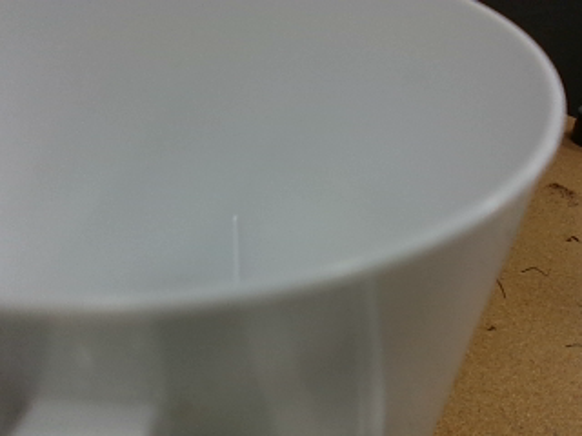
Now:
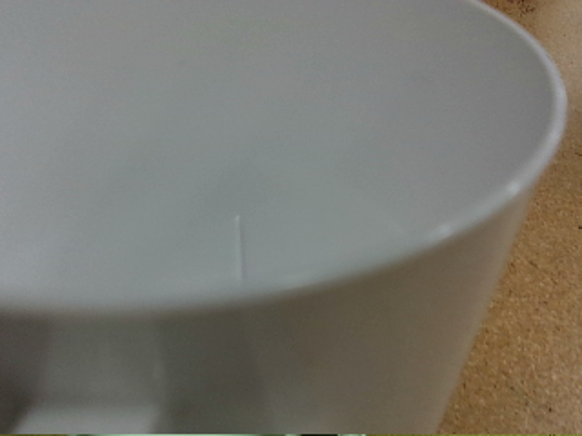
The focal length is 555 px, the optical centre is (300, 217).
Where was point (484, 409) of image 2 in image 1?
[490, 421]
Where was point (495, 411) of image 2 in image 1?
[496, 423]
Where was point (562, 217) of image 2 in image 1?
[559, 338]
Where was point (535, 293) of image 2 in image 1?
[531, 374]
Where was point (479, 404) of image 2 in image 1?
[488, 418]
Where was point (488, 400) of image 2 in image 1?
[493, 418]
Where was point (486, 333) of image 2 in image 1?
[499, 389]
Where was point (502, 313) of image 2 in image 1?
[510, 381]
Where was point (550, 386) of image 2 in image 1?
[527, 417]
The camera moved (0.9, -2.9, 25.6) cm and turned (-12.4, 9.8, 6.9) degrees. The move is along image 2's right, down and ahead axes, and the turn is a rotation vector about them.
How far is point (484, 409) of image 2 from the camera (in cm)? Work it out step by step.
Match in image 1: (490, 421)
Lens distortion: small
Corrected for the turn = (490, 421) rotated by (12.4, -9.8, -6.9) degrees = (396, 271)
Parallax in y = 271 − 409 = -138 px
Pixels from centre = 271 − 217 = 54 px
Depth = (focal length × move down − pixels from centre × move ahead) / parallax = (555 × (-2.9) − 54 × 25.6) / (-138) = (-1609.5 − 1382.4) / (-138) = -2991.9 / (-138) = 21.7 cm
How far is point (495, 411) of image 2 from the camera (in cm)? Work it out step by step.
Match in image 1: (496, 423)
Lens distortion: small
Corrected for the turn = (496, 423) rotated by (12.4, -9.8, -6.9) degrees = (402, 272)
Parallax in y = 272 − 411 = -139 px
Pixels from centre = 272 − 217 = 55 px
Depth = (focal length × move down − pixels from centre × move ahead) / parallax = (555 × (-2.9) − 55 × 25.6) / (-139) = (-1609.5 − 1408) / (-139) = -3017.5 / (-139) = 21.7 cm
